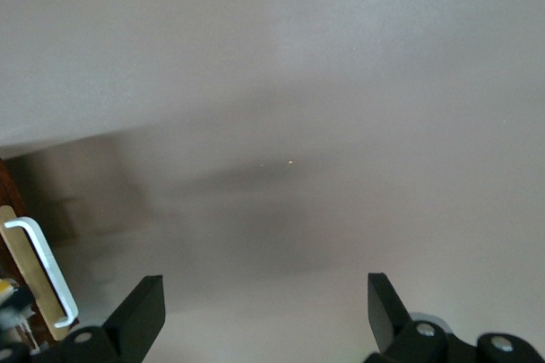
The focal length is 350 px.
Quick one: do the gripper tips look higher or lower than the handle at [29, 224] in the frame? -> lower
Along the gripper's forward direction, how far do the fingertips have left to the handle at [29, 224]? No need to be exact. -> 11 inches
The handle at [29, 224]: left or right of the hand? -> left
